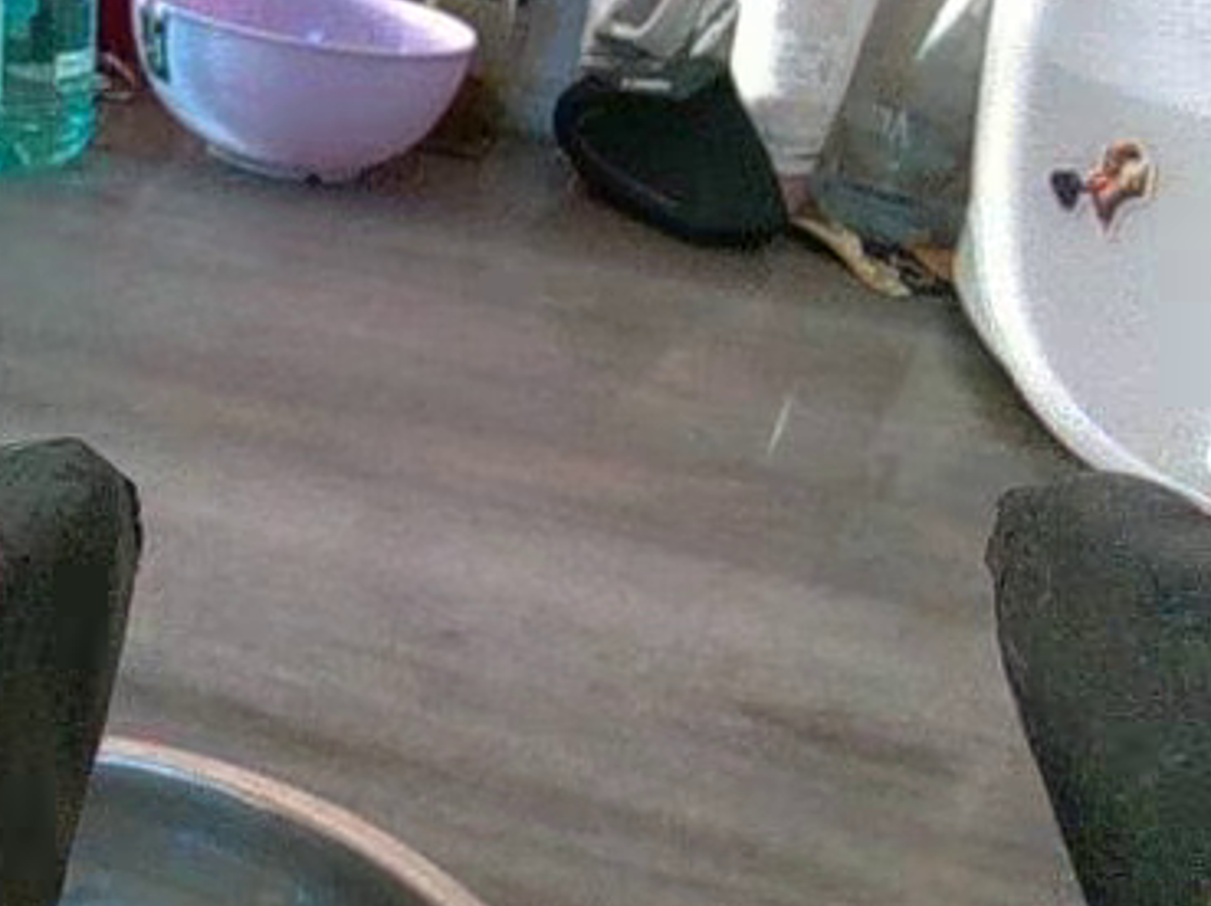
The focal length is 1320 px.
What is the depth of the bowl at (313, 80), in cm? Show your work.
Real size ≈ 12.2 cm
Endpoints: (138, 45), (447, 107)
Size in pixels = sqrt((447 - 138)^2 + (107 - 45)^2) = 315 px
Distance = focal length * real size / size in pixels = 1320 * 12.2 / 315 = 51.1 cm
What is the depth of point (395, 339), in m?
0.416
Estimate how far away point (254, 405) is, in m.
0.360
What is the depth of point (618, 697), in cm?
27.3
